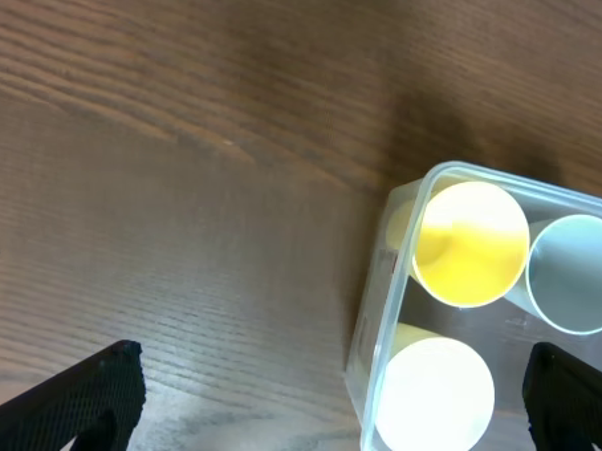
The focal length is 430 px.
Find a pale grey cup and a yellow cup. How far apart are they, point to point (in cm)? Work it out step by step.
Pale grey cup: at (573, 289), depth ≈ 31.0 cm
Yellow cup: at (471, 256), depth ≈ 31.5 cm
Offset in the image plane ≈ 7.7 cm
Depth offset = 31.5 - 31.0 = 0.5 cm
Straight-line distance = √(offset in the image plane² + depth offset²) = √(7.7² + 0.5²) = 7.7 cm
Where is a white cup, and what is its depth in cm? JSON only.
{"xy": [438, 393], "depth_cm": 25.5}
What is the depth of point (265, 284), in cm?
32.6
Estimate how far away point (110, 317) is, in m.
0.306
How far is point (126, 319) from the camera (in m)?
0.308
